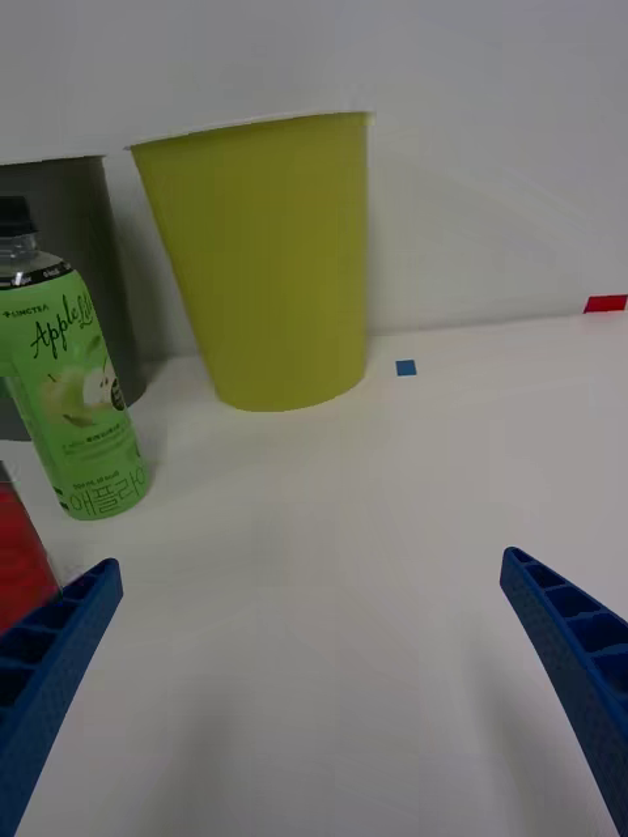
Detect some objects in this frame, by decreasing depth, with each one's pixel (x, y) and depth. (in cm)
1. red object: [602, 305]; 58.8 cm
2. gray bin: [68, 198]; 40.8 cm
3. yellow bin: [262, 226]; 38.1 cm
4. green apple drink bottle: [56, 366]; 30.1 cm

